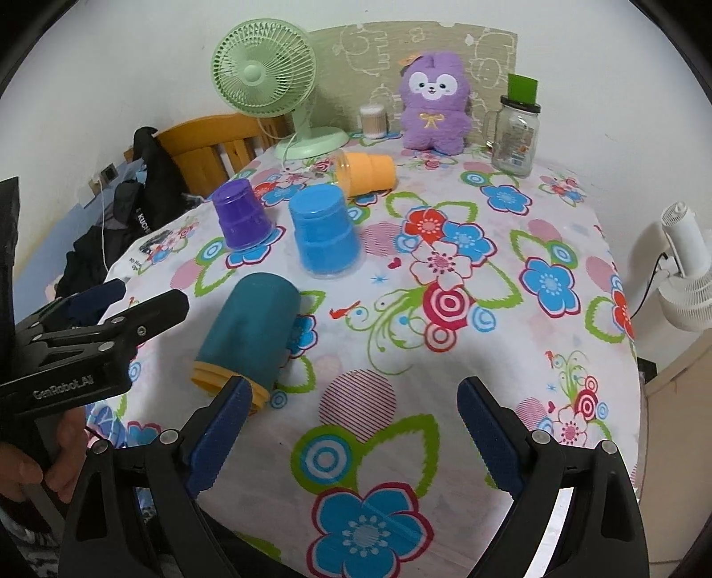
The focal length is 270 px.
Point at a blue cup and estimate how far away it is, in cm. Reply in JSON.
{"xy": [325, 233], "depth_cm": 24.5}
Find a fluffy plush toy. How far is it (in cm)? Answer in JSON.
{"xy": [434, 85], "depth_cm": 36.5}
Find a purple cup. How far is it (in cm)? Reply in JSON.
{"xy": [245, 225], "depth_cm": 31.0}
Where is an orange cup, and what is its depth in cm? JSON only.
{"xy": [362, 173], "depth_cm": 32.9}
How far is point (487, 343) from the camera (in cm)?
21.6
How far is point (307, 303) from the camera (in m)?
0.267
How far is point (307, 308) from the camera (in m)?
0.264
